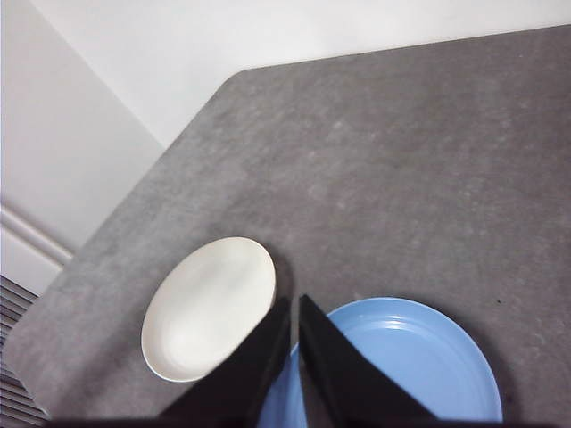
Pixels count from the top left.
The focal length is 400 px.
[request] How much do the fingers need to go left or right to get in line with the white plate @ (x=212, y=299) in centimetres?
[reply] left 10.8 centimetres
[request] For alignment with the blue plate @ (x=413, y=342), how should the TCP move sideways and vertically in the tool frame in centimetres?
[reply] right 11.4 centimetres and down 18.1 centimetres
[request] Is the white plate @ (x=212, y=299) still farther away than 50 centimetres along the line the tool tip is pointing? Yes or no?
[reply] no
